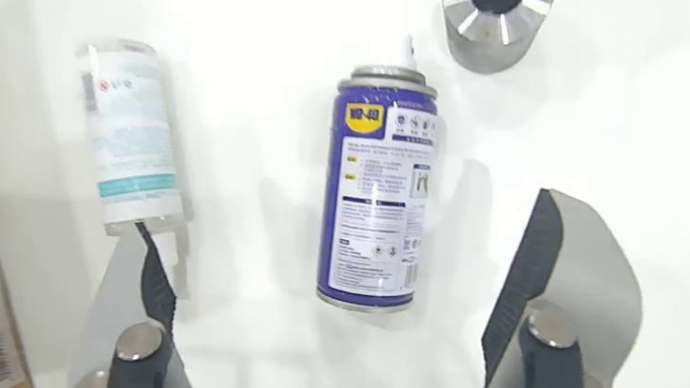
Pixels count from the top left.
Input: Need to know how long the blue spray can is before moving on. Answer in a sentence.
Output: I'd guess 10.3 cm.
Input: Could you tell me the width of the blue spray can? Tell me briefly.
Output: About 4.4 cm.
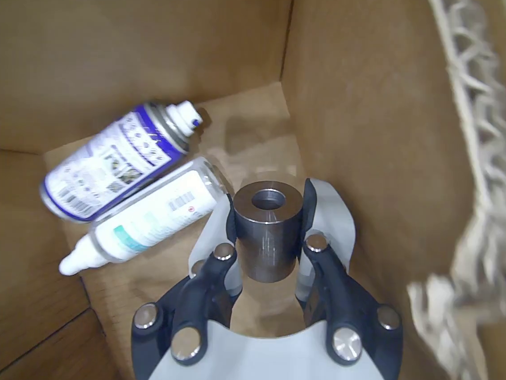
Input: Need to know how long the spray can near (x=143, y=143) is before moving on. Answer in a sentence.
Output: I'd guess 11.8 cm.
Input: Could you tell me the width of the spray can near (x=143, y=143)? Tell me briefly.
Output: About 4.3 cm.
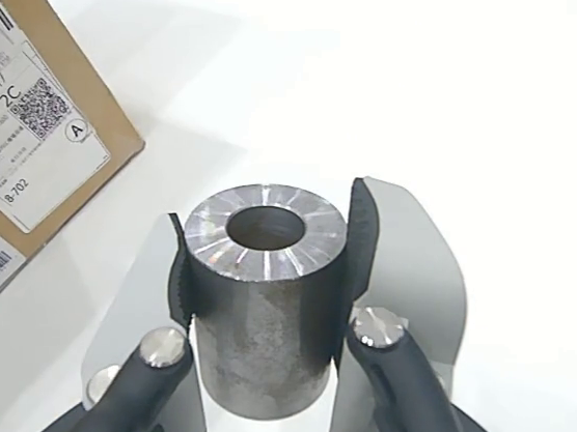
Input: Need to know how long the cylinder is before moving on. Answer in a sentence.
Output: I'd guess 5.7 cm.
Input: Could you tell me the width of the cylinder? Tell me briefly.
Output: About 3.2 cm.
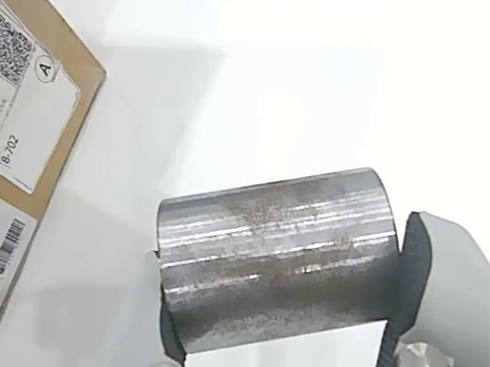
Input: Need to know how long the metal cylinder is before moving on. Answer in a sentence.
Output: I'd guess 4.9 cm.
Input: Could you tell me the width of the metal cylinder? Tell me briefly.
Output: About 3.3 cm.
